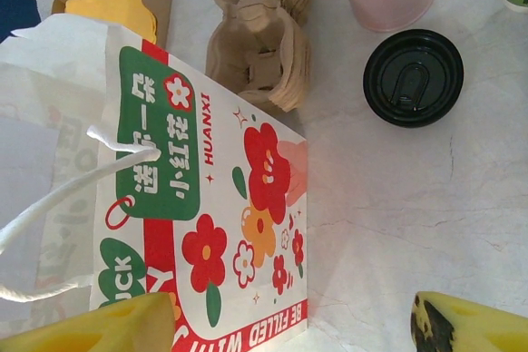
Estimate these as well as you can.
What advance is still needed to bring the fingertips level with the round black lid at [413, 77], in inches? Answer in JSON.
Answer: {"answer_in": 11.4}
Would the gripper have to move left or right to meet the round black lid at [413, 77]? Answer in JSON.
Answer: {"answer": "right"}
